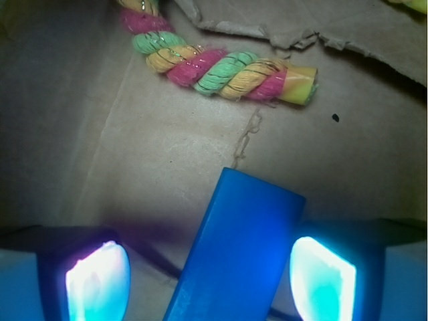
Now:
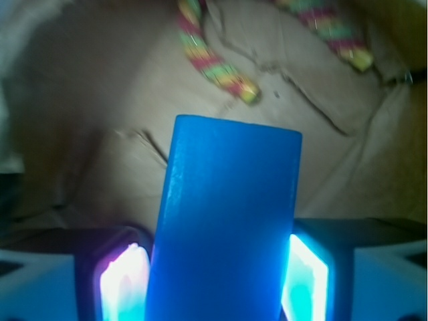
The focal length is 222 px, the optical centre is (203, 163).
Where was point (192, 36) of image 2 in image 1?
[154, 32]
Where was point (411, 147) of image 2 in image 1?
out of view
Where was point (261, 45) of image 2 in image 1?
[272, 16]
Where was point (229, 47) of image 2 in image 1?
[220, 34]
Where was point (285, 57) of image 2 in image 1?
[316, 21]
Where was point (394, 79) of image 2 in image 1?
out of view
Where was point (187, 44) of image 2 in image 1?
[150, 48]
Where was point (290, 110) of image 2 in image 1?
[360, 100]
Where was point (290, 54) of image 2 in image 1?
[321, 16]
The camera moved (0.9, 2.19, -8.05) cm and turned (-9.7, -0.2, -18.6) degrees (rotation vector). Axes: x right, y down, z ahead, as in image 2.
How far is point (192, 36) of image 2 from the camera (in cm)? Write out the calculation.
Match in image 1: (154, 32)
Lens distortion: too large to triangulate
Depth by eye ≈ 15.8 cm
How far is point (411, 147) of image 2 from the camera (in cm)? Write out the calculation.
Match in image 1: out of view, so can't triangulate
Depth by eye ≈ 12.7 cm
